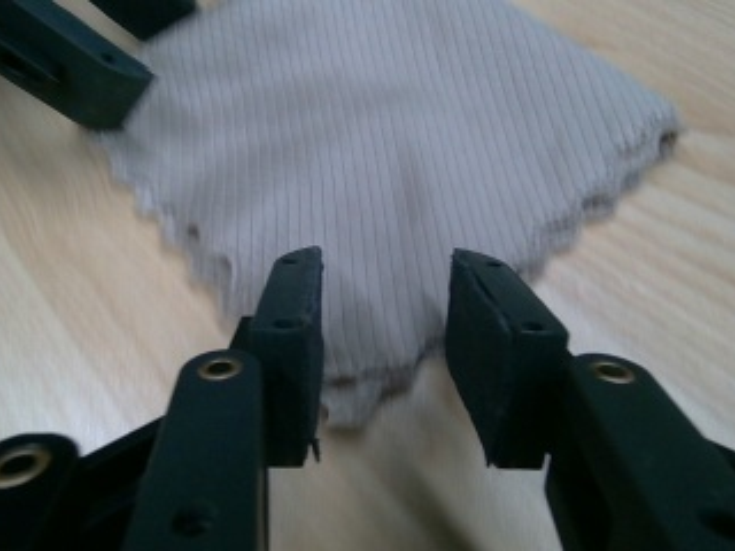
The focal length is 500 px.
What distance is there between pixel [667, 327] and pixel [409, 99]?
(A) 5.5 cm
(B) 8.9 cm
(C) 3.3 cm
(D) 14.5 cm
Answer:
B
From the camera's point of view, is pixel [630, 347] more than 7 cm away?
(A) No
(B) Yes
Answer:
B
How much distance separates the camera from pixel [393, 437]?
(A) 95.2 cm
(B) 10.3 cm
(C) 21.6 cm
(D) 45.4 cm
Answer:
B
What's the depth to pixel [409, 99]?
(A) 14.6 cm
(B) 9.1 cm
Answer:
A
